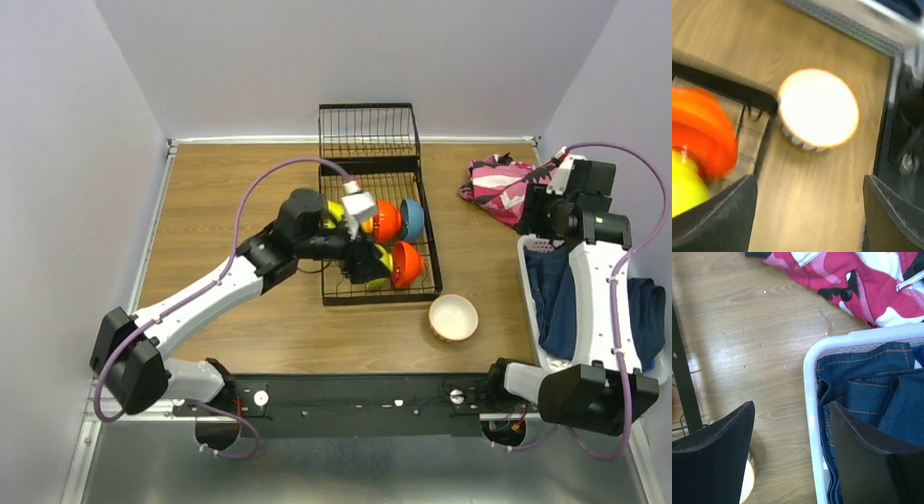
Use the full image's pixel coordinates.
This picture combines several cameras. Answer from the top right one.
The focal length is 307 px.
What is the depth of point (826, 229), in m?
0.39
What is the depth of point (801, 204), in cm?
39.0
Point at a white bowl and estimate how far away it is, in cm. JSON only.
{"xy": [819, 108], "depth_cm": 40.9}
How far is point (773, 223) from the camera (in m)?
0.37
